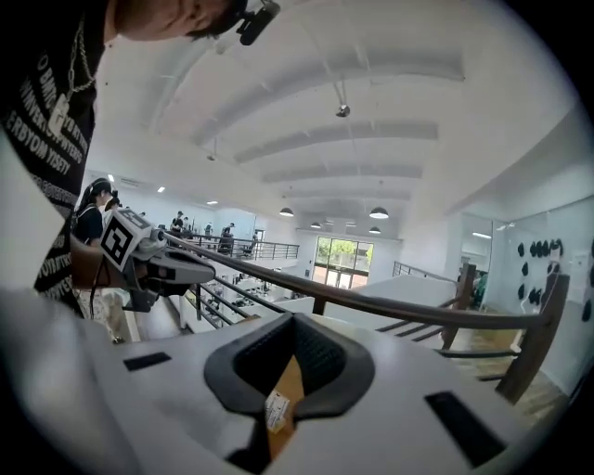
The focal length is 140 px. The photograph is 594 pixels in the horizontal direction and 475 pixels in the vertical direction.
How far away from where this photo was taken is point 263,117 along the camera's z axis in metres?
2.40

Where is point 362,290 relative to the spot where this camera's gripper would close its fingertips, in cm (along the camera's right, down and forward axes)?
(97.2, 65.8, 179.9)

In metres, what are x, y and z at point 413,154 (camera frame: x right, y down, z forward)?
(2.871, -2.177, 2.530)

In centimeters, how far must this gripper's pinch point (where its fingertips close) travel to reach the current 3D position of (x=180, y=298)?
182.1

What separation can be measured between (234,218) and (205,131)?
3.60 meters

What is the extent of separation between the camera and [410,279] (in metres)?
1.63

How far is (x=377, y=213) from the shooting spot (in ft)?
11.11

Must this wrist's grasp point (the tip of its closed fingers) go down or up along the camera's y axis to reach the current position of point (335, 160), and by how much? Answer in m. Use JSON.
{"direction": "up", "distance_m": 2.469}

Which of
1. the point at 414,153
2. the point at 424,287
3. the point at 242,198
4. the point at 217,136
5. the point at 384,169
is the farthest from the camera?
the point at 242,198

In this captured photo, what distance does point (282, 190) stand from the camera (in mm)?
5967

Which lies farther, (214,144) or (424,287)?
(214,144)

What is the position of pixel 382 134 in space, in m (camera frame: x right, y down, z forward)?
(1.794, -2.253, 2.238)

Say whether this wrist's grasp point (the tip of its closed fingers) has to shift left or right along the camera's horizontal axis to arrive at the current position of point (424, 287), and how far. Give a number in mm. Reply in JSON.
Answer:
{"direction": "right", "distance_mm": 1798}

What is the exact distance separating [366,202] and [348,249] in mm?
2286

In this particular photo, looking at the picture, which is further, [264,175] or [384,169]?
[264,175]

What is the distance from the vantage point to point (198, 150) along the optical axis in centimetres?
321.6

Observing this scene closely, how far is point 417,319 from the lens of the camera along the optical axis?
46.7 centimetres

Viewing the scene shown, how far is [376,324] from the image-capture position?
1.71 metres

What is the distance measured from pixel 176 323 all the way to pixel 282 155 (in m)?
4.58

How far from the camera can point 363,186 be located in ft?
15.16

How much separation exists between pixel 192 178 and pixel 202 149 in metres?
1.02

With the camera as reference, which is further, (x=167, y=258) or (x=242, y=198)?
(x=242, y=198)

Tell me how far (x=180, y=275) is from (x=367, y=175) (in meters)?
4.79

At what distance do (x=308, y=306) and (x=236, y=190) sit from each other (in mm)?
4586

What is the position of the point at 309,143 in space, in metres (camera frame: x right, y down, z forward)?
(0.306, -2.416, 2.990)

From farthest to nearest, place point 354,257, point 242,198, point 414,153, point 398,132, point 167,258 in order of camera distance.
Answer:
point 354,257, point 242,198, point 414,153, point 398,132, point 167,258

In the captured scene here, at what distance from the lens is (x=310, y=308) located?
7.619ft
